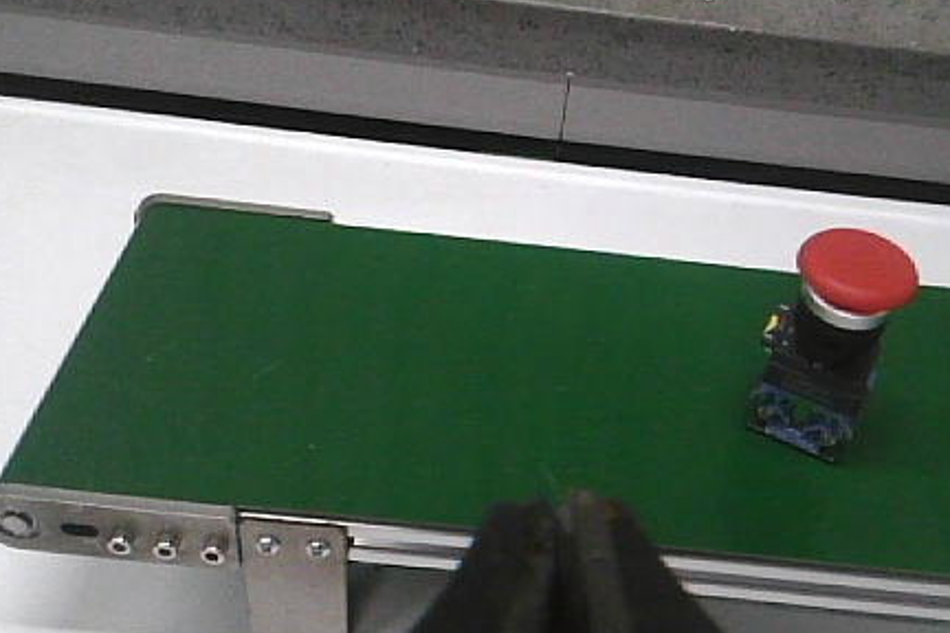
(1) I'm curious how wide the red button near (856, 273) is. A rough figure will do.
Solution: 4 cm.
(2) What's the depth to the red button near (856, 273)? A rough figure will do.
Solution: 34 cm.
